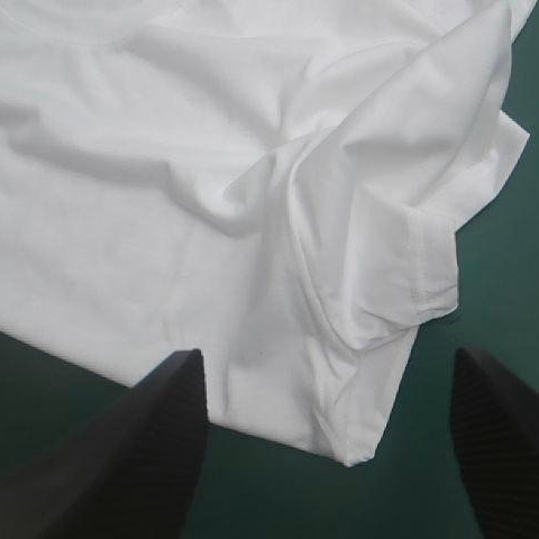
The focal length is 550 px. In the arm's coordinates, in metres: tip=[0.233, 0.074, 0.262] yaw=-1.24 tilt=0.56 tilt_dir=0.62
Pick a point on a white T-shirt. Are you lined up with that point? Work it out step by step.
White T-shirt: at (241, 180)
Where the gripper would land: (377, 360)
Gap right in the picture ≈ -0.077 m
Gap up in the picture ≈ 0.098 m
Picture right, in the arm's axes = (cos(yaw), sin(yaw)) = (cos(-1.24), sin(-1.24)) = (0.325, -0.946)
Picture up, in the arm's axes = (-sin(yaw), cos(yaw)) = (0.946, 0.325)
Move = gap right × picture right + gap up × picture up = -0.077 × (0.325, -0.946) + 0.098 × (0.946, 0.325) = (0.068, 0.105) m
New position = tip + move = (0.233, 0.074) + (0.068, 0.105) = (0.301, 0.179) m
Length of the move = √(0.068² + 0.105²) = 0.125 m
Lined up (within 0.02 m)? 0.125 ≥ 0.02, so no
